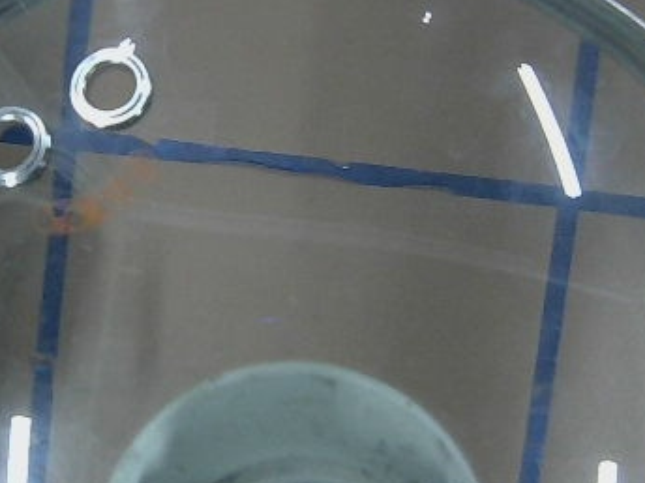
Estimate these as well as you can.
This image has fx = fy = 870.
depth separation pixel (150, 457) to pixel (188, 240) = 26 cm.
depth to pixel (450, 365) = 43 cm.
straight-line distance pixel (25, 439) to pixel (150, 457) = 26 cm.
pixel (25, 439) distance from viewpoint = 38 cm.
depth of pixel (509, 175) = 42 cm.
